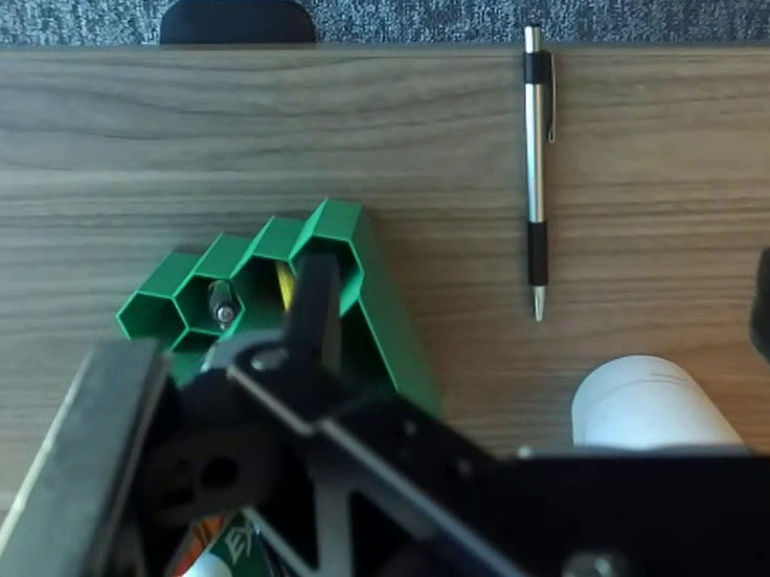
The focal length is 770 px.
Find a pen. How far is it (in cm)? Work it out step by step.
Pixel: (540, 84)
Edges: (538, 27), (543, 316)
Apparent size = √((543 − 538)² + (316 − 27)²) = 289 px
Real size ≈ 12.3 cm
Distance = focal length × real size / apparent size = 770 × 12.3 / 289 = 32.8 cm
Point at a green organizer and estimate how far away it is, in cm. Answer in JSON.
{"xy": [163, 314], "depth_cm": 32.0}
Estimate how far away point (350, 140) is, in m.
0.315
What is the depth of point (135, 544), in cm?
8.0
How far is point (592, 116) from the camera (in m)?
0.307
